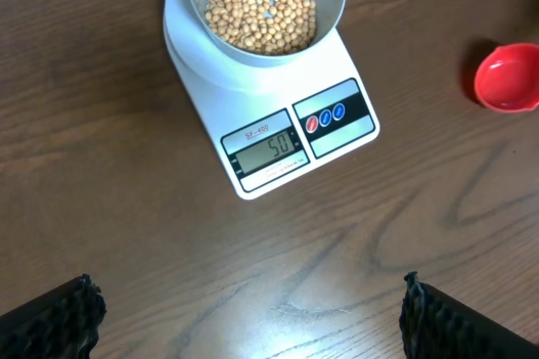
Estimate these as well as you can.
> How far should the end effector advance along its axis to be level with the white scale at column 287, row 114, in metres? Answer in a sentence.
Along the gripper's pointing direction, the white scale at column 287, row 114 lies ahead of the fingertips by 0.230 metres.
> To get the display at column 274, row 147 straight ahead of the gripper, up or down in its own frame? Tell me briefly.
Shift down.
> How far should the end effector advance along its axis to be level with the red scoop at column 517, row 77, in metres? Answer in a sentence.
Along the gripper's pointing direction, the red scoop at column 517, row 77 lies ahead of the fingertips by 0.283 metres.
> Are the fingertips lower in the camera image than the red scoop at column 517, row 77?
Yes.
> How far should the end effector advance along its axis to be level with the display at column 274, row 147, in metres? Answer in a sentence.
Along the gripper's pointing direction, the display at column 274, row 147 lies ahead of the fingertips by 0.215 metres.
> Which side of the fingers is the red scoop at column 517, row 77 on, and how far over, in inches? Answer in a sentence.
To line the gripper up with the red scoop at column 517, row 77, it needs to move 10.6 inches to the right.
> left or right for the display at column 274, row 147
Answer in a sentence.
To bring the tool in line with the display at column 274, row 147, nudge it right.
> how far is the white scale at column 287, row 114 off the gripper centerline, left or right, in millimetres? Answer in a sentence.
The side offset from the fingertips to the white scale at column 287, row 114 works out to 29 millimetres to the right.
